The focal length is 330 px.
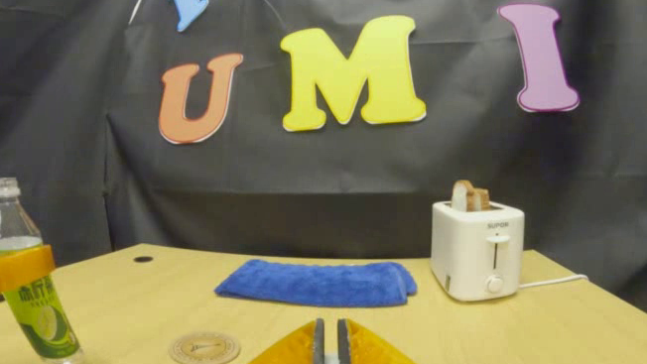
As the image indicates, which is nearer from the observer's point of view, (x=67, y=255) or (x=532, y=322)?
(x=532, y=322)

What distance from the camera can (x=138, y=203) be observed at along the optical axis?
3.484ft

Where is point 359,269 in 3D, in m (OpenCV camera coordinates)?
(0.076, 0.205, 0.657)

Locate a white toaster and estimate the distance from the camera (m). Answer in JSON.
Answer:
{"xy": [478, 250], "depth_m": 0.457}

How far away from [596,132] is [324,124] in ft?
2.223

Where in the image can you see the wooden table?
[590, 352]

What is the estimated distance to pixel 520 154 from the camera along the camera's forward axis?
64.4 cm

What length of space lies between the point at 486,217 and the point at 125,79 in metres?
1.310

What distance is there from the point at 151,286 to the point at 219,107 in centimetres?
61.7

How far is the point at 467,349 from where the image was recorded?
32.3 centimetres

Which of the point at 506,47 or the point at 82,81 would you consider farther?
the point at 82,81

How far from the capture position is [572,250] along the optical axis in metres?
0.603

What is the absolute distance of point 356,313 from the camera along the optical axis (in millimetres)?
470

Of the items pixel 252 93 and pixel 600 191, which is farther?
pixel 252 93

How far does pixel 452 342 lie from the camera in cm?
34.8

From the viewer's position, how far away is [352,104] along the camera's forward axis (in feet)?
2.595

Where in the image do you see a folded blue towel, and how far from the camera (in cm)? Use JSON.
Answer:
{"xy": [319, 283], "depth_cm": 59.2}

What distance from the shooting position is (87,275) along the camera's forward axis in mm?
622

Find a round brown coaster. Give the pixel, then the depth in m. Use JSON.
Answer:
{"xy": [204, 347], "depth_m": 0.350}

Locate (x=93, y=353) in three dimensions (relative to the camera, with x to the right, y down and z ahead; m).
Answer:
(-0.308, 0.248, 0.289)

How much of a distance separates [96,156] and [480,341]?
4.342ft
